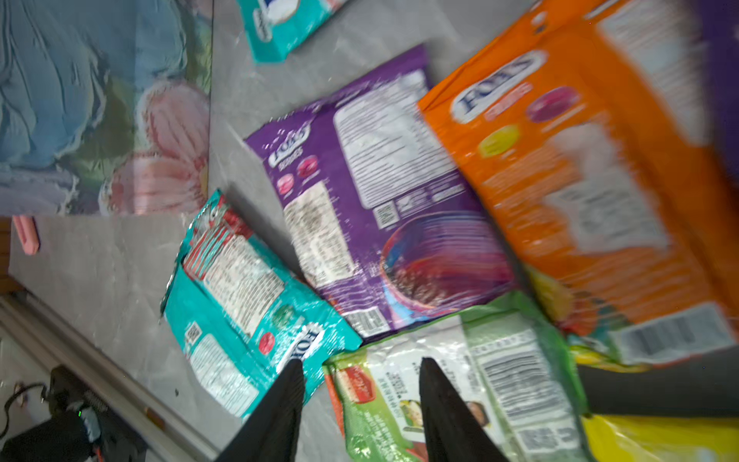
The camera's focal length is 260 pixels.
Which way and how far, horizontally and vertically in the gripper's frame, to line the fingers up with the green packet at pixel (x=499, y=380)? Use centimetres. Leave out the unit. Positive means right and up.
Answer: 7.3, -4.0
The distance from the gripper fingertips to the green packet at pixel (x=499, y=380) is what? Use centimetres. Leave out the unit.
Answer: 8.7
